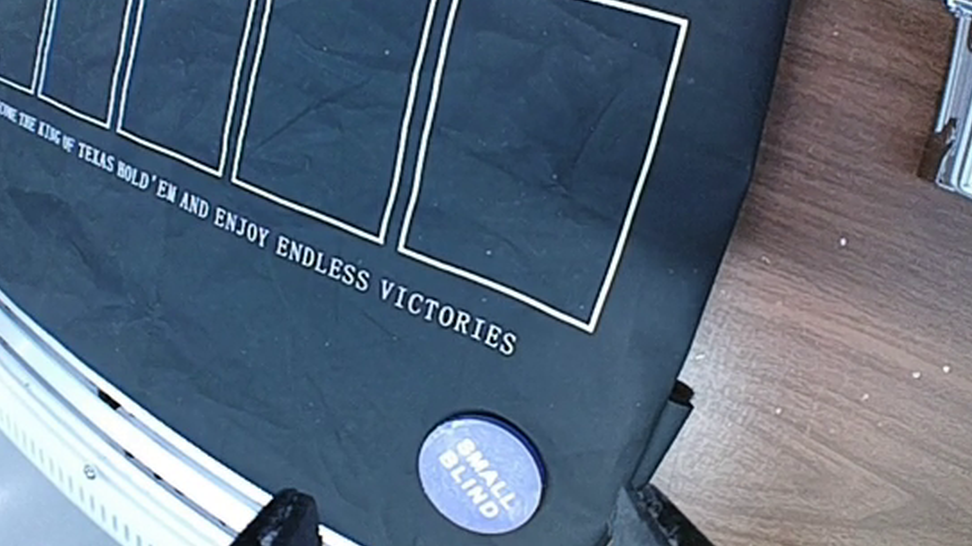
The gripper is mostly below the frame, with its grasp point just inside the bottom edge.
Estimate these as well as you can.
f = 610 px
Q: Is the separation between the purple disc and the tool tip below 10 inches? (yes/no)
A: Yes
